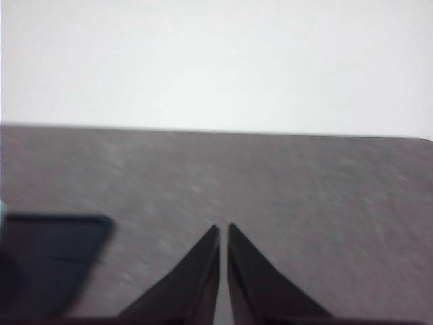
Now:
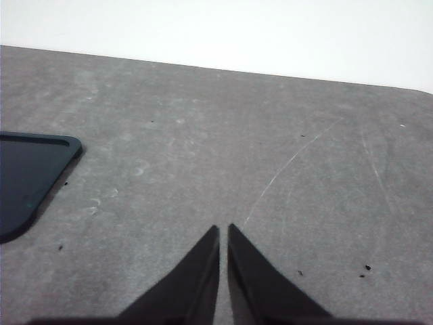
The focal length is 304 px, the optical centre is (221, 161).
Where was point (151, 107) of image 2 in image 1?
[171, 178]
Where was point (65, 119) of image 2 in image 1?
[98, 196]
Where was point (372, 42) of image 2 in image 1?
[369, 100]
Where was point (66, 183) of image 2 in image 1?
[102, 261]
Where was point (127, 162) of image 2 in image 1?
[152, 237]
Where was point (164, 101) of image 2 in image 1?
[181, 171]
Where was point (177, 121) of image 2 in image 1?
[194, 190]
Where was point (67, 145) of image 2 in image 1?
[100, 223]
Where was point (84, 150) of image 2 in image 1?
[115, 227]
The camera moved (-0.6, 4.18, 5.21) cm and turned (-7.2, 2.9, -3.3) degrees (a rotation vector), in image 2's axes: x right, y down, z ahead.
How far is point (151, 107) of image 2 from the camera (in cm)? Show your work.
Same point in image 1: (171, 178)
Lens distortion: small
Corrected for the turn = (171, 178) rotated by (7.2, -2.9, 3.3) degrees = (155, 136)
Parallax in y = 136 − 107 = 29 px
Pixels from centre = 136 − 161 = -25 px
Depth = (focal length × move down − pixels from centre × move ahead) ÷ parallax = (304 × 4.18 − (-25) × 5.21) ÷ 29 = (1270.72 − (-130.25)) ÷ 29 = 1400.97 ÷ 29 = 48.3 cm
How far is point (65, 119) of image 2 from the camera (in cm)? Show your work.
Same point in image 1: (98, 196)
Lens distortion: small
Corrected for the turn = (98, 196) rotated by (7.2, -2.9, 3.3) degrees = (80, 150)
Parallax in y = 150 − 119 = 31 px
Pixels from centre = 150 − 161 = -11 px
Depth = (focal length × move down − pixels from centre × move ahead) ÷ parallax = (304 × 4.18 − (-11) × 5.21) ÷ 31 = (1270.72 − (-57.31)) ÷ 31 = 1328.03 ÷ 31 = 42.8 cm
